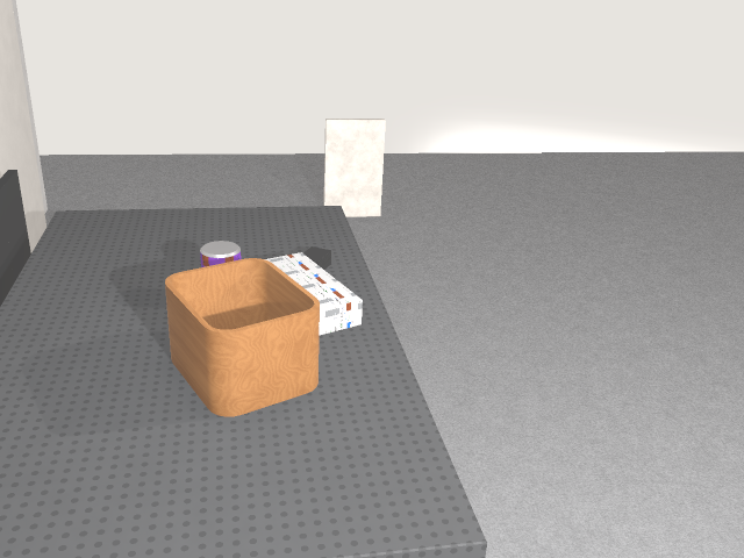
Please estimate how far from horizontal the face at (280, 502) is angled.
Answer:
0 deg.
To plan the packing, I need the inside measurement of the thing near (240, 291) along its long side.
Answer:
206 millimeters.
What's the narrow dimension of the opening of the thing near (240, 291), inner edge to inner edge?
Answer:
166 millimeters.
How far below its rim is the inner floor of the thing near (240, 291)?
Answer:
133 millimeters.
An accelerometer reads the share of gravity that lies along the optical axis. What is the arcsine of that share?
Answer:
25 deg.
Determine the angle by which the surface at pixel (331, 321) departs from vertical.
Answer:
0 deg.
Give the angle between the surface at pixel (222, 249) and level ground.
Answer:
1 deg.
